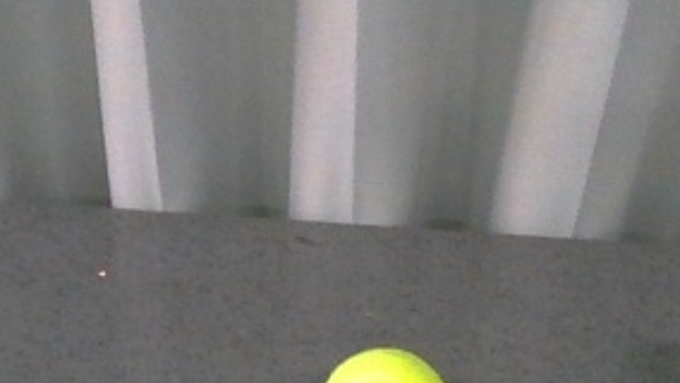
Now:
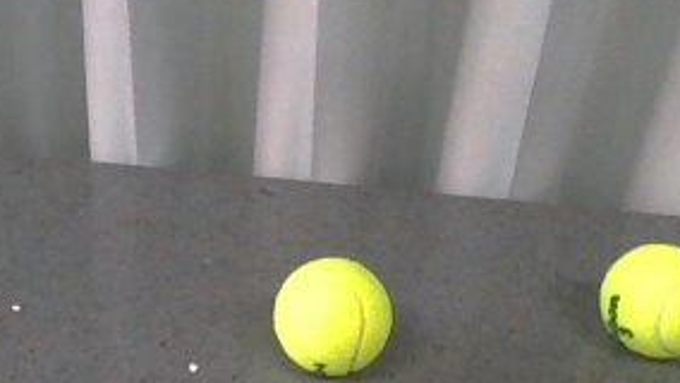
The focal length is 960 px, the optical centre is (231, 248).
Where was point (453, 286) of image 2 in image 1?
[517, 352]
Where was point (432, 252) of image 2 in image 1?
[490, 308]
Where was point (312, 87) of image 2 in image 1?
[352, 124]
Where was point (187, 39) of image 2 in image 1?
[212, 75]
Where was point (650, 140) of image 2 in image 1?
out of view
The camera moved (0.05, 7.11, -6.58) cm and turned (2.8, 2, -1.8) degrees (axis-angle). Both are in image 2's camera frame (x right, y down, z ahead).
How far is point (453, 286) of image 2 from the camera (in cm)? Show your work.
Same point in image 1: (517, 352)
Lens distortion: small
Corrected for the turn = (517, 352) rotated by (-2.8, -2, 1.8) degrees = (479, 407)
Parallax in y = 407 - 286 = 121 px
Pixels from centre = 407 - 248 = 159 px
Depth = (focal length * move down - pixels from centre * move ahead) / parallax = (960 * 7.11 - 159 * (-6.58)) / 121 = (6825.6 - (-1046.22)) / 121 = 7871.82 / 121 = 65.1 cm
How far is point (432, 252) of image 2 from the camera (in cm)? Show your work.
Same point in image 1: (490, 308)
Lens distortion: small
Corrected for the turn = (490, 308) rotated by (-2.8, -2, 1.8) degrees = (453, 362)
Parallax in y = 362 - 252 = 110 px
Pixels from centre = 362 - 248 = 114 px
Depth = (focal length * move down - pixels from centre * move ahead) / parallax = (960 * 7.11 - 114 * (-6.58)) / 110 = (6825.6 - (-750.12)) / 110 = 7575.72 / 110 = 68.9 cm
